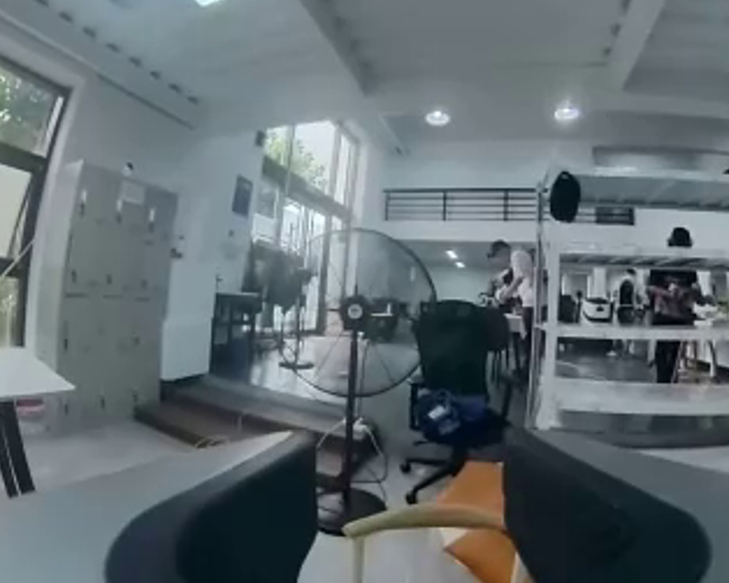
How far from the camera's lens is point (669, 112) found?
6.438 feet

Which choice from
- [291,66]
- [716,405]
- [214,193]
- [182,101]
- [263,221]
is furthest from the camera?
[263,221]

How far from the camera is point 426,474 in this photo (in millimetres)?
2198

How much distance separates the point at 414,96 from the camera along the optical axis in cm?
257.9

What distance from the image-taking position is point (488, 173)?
6.954 metres

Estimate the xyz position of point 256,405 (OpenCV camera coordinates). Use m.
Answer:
(-0.903, 0.946, 2.876)

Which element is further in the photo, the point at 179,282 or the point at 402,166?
the point at 402,166

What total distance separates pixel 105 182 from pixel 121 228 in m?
0.372

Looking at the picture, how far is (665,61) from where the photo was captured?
1.717 metres

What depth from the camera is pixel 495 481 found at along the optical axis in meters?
1.404

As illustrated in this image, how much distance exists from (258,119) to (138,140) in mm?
1165

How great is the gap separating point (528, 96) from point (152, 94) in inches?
130.88

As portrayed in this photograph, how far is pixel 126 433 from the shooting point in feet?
7.983

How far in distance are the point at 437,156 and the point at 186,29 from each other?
5.591 meters

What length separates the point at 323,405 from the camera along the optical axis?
9.461 feet

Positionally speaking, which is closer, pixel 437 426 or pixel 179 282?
pixel 437 426

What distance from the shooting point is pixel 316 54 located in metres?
2.443

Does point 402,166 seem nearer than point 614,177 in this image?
No

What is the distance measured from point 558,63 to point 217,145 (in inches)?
142.40

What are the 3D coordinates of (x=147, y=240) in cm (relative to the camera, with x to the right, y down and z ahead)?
(-180.8, -39.0, 272.8)

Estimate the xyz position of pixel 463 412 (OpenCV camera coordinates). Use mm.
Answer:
(572, 732, 2003)

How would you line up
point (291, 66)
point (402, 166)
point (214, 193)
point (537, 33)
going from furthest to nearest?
point (402, 166) → point (214, 193) → point (291, 66) → point (537, 33)

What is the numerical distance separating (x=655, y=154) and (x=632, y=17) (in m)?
6.028
